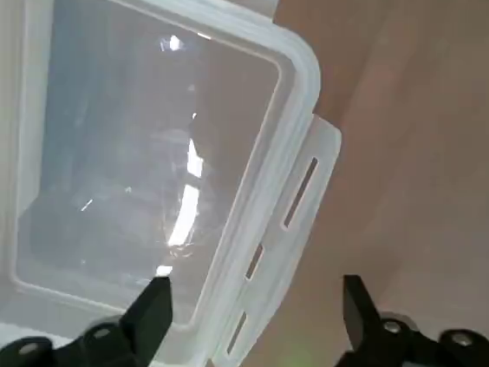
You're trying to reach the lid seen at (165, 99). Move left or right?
left
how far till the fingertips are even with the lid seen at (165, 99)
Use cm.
approx. 11.3 cm
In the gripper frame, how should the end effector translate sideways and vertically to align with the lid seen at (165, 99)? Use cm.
left: 7.9 cm, up: 9.2 cm
